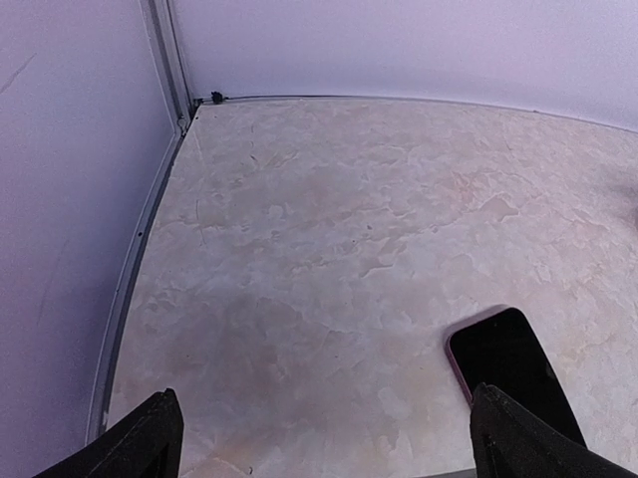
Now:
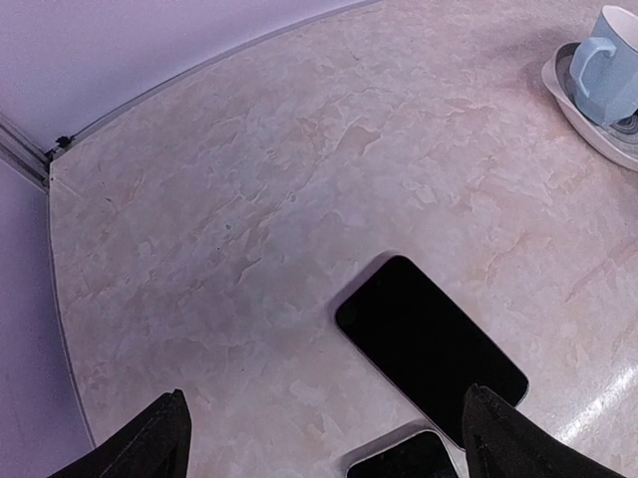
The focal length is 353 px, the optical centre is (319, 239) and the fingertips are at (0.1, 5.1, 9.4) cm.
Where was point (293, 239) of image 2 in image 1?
[426, 262]
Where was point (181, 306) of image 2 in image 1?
[295, 274]
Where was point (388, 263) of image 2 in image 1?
[504, 312]
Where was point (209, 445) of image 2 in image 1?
[260, 418]
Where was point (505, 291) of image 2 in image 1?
[589, 376]
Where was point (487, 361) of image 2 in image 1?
[564, 430]
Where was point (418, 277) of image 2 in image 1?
[528, 333]
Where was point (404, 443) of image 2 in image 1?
out of view
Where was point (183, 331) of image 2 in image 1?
[287, 296]
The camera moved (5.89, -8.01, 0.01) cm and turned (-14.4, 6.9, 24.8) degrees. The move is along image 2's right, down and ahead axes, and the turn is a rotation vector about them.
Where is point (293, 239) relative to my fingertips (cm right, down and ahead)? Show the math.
Match in image 1: (426, 262)
Lens distortion: small
With the camera's turn undone = (426, 262) rotated by (14.4, -6.9, -24.8) degrees = (365, 137)
Shift in y = 137 - 239 = -102 px
Pixels from centre = 137 - 239 = -102 px
Depth = (focal length * move down - pixels from centre * move ahead) / shift = (353 * (-8.01) - (-102) * 0.01) / (-102) = (-2827.53 - (-1.02)) / (-102) = -2826.51 / (-102) = 27.7 cm
Right of the camera = (x - centre x) * depth / focal length = (293 - 319) * 27.7 / 353 = -2.0 cm
Down from the camera = (y - centre y) * depth / focal length = (239 - 239) * 27.7 / 353 = 0.0 cm
From the fingertips = (right, down, depth) - fingertips = (-2.0, 0.0, 27.7) - (0.1, 5.1, 9.4) = (-2.1, -5.1, 18.3) cm
Would the fingertips close on that exact spot? no
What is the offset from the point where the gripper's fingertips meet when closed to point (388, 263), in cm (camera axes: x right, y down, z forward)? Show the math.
Match in image 1: (504, 312)
Lens distortion: large, but it mostly cancels out here
With the camera's turn undone = (504, 312) rotated by (14.4, -6.9, -24.8) degrees = (449, 152)
Shift in y = 152 - 263 = -111 px
Pixels from centre = 152 - 239 = -87 px
Depth = (focal length * move down - pixels from centre * move ahead) / shift = (353 * (-8.01) - (-87) * 0.01) / (-111) = (-2827.53 - (-0.87)) / (-111) = -2826.66 / (-111) = 25.5 cm
Right of the camera = (x - centre x) * depth / focal length = (388 - 319) * 25.5 / 353 = 5.0 cm
Down from the camera = (y - centre y) * depth / focal length = (263 - 239) * 25.5 / 353 = 1.7 cm
From the fingertips = (right, down, depth) - fingertips = (5.0, 1.7, 25.5) - (0.1, 5.1, 9.4) = (4.9, -3.4, 16.1) cm
Would the fingertips close on that exact spot? no
